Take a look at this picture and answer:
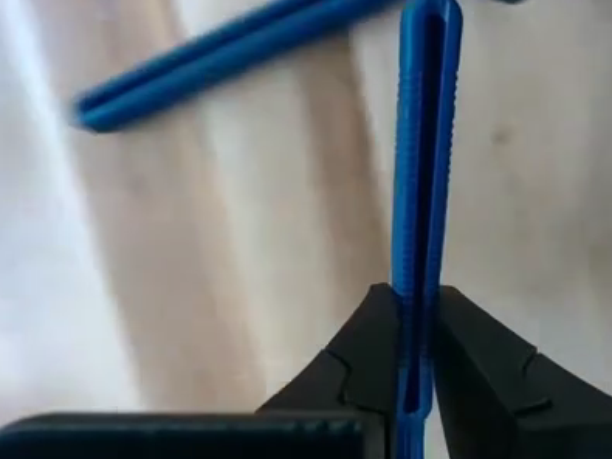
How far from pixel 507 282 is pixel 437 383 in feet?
0.139

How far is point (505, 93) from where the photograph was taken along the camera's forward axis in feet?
0.353

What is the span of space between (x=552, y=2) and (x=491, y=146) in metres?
0.033

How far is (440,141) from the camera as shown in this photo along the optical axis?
0.083m

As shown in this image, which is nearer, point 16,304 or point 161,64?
point 161,64

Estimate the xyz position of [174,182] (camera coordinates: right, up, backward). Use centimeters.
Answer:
(-3.4, 1.3, -13.8)

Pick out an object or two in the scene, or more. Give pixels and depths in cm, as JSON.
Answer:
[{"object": "blue razor", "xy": [420, 180], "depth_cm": 8.4}]

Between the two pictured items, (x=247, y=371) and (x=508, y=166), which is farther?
(x=247, y=371)

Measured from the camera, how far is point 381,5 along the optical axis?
0.110 metres

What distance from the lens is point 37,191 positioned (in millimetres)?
152

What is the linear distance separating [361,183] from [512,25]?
0.049 meters

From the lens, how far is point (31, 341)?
16.6 centimetres

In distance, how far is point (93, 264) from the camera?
6.00 inches

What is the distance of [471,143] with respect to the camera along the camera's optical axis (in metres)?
0.112

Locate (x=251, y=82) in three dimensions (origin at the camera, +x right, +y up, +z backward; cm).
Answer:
(-1.3, 3.6, -12.5)

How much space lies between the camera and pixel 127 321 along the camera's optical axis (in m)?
0.154

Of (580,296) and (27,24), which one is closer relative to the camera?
(580,296)

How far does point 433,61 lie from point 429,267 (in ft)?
0.117
